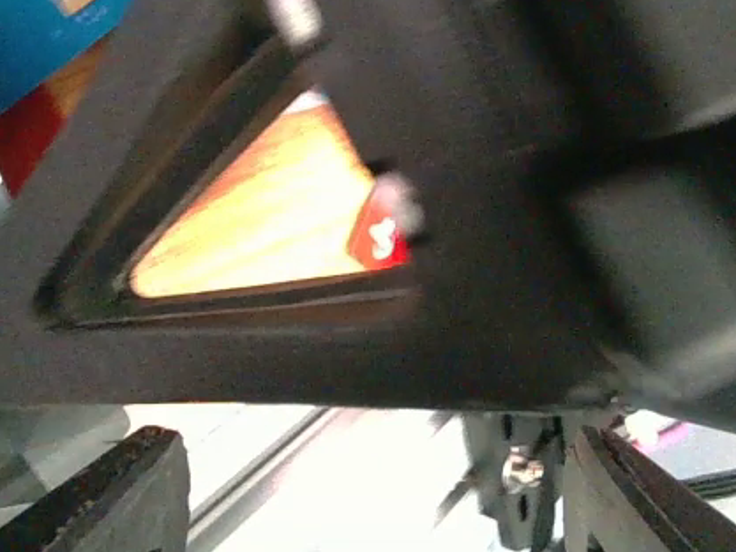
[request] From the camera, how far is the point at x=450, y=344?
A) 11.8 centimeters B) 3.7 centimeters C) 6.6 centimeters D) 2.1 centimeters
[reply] C)
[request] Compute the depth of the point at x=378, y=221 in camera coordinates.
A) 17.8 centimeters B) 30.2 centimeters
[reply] A)
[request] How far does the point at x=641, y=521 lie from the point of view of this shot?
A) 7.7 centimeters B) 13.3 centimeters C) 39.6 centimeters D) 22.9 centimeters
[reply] A)
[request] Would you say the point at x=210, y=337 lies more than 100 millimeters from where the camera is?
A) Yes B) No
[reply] B)
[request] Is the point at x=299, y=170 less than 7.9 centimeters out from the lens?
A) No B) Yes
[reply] A)
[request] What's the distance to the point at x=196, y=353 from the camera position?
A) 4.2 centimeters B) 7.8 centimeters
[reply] B)
